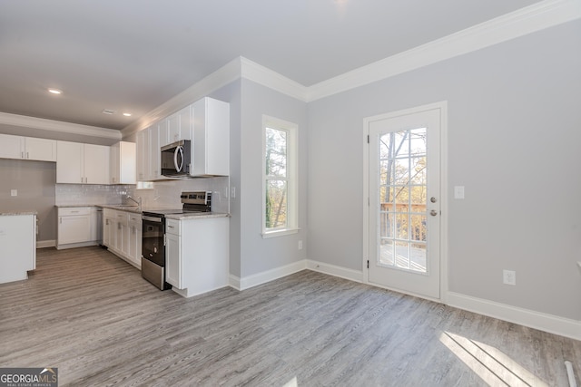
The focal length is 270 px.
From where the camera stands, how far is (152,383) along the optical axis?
1.61 m

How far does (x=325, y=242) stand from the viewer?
382 centimetres

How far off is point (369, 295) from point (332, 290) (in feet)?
1.35

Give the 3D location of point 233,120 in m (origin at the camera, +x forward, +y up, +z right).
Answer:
(3.30, 0.90, -0.70)

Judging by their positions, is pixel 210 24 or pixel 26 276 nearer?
pixel 210 24

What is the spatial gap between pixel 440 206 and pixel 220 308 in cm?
249

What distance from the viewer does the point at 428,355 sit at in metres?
1.90

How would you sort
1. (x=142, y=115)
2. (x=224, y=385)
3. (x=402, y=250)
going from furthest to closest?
(x=142, y=115)
(x=402, y=250)
(x=224, y=385)

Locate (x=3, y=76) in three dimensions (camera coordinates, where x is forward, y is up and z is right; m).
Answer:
(3.50, 1.53, -3.76)

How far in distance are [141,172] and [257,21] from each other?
3392mm

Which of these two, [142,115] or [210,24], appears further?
[142,115]

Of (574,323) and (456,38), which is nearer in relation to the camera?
(574,323)

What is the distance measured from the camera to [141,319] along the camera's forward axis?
2.43 meters

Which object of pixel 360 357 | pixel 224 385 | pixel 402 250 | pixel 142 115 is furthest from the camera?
pixel 142 115

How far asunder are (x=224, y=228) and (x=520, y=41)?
11.5ft

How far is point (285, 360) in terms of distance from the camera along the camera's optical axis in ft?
6.07

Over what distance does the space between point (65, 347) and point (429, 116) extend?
3.83 meters

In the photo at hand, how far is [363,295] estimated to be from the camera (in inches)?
118

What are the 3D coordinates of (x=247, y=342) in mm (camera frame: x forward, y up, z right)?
(2072, -1154, -334)

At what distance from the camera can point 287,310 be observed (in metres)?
2.62

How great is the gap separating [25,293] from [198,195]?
218 centimetres

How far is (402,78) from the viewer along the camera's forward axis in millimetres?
3066

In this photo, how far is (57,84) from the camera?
3766 mm
